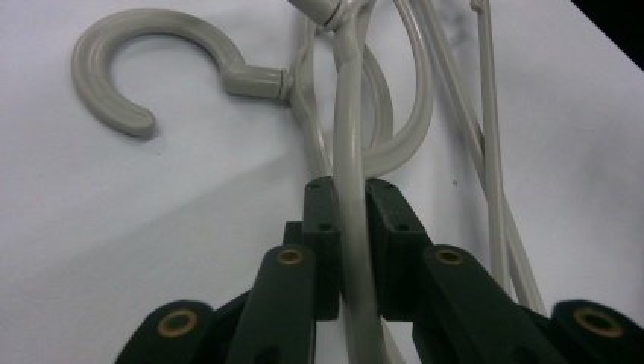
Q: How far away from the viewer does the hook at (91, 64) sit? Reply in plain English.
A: It's about 126 mm away.
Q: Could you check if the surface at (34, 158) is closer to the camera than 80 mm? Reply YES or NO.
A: NO
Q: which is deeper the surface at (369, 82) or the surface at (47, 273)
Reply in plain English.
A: The surface at (369, 82) is farther.
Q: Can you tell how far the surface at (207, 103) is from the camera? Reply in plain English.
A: It's about 141 mm away.
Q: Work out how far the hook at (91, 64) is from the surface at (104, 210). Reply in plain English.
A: Straight line: 60 mm.
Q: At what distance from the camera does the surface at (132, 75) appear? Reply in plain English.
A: Close to 133 mm.
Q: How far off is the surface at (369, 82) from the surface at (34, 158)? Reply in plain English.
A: I'd say 149 mm.
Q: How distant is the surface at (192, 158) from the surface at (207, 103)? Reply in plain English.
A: Approximately 27 mm.
